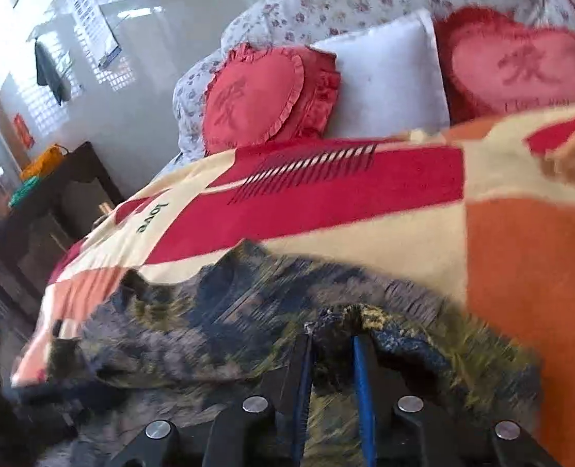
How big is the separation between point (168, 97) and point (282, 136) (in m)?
0.96

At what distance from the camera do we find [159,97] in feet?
4.22

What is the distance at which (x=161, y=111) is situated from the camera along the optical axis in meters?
1.33

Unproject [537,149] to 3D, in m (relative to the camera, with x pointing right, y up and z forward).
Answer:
(0.264, 0.100, 0.258)

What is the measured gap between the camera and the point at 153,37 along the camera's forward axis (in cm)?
109.0

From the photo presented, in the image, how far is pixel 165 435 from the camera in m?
0.06

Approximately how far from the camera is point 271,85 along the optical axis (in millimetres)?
605

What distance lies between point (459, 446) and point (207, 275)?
0.19 metres

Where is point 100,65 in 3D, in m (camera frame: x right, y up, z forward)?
(-0.963, 0.849, 1.230)

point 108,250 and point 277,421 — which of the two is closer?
point 277,421

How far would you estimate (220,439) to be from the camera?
6.1cm

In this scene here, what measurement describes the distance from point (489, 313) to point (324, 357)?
88 millimetres

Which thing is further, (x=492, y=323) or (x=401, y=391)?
(x=492, y=323)

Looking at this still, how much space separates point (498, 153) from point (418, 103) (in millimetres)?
371

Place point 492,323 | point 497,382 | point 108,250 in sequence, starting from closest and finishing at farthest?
point 497,382 → point 492,323 → point 108,250

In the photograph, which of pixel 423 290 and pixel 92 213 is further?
pixel 92 213

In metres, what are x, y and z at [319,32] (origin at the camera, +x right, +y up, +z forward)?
(0.062, 0.518, 0.695)

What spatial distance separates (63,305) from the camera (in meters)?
0.35

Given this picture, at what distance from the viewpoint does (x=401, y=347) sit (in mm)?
104

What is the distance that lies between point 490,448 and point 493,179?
21.4 centimetres

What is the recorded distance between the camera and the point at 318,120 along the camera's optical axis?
57.3 cm

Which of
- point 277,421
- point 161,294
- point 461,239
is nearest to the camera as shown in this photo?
point 277,421

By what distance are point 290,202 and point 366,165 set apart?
77mm
